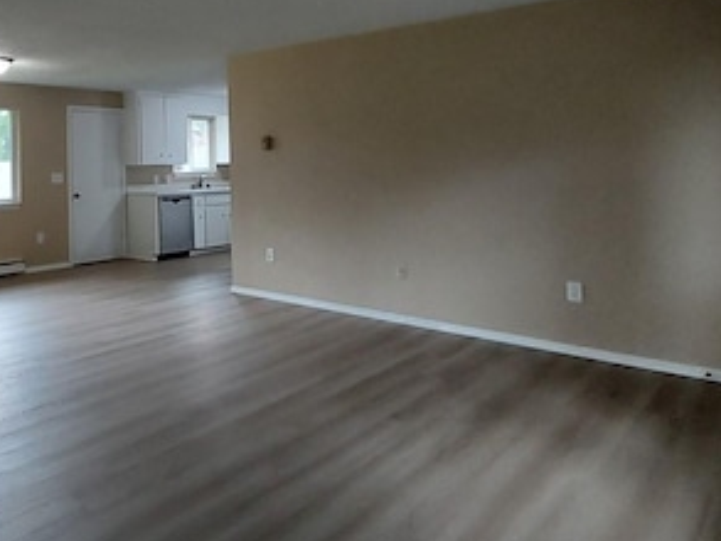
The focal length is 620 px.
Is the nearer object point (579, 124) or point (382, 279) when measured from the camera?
point (579, 124)

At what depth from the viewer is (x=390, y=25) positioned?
15.3 ft

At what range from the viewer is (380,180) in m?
5.00

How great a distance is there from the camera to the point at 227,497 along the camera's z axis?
95.6 inches

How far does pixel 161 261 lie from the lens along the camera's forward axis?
7.92 m

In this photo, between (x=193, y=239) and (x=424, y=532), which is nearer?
(x=424, y=532)

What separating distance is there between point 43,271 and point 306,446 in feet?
18.2

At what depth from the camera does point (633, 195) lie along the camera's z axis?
13.4ft

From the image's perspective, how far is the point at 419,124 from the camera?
4740 mm

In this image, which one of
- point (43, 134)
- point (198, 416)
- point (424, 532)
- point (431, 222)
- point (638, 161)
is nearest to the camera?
point (424, 532)

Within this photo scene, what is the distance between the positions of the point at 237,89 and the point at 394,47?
1.69 metres

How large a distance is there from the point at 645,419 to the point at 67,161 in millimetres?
6604

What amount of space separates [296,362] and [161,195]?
15.4 feet

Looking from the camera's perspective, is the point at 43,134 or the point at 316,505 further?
the point at 43,134

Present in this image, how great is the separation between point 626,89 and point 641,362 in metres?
1.62

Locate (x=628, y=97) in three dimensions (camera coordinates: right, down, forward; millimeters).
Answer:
(1544, -1075, 3983)

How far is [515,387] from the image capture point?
12.5ft

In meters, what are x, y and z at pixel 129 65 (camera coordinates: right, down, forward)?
(-2.30, -2.04, 5.65)

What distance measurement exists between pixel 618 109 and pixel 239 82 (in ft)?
10.5

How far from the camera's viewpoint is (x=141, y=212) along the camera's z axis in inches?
319

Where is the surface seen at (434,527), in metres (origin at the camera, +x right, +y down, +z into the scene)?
(0.21, 0.83, 2.38)

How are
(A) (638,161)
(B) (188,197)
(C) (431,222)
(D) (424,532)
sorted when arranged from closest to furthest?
(D) (424,532) < (A) (638,161) < (C) (431,222) < (B) (188,197)

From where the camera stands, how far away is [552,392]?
3.74 metres
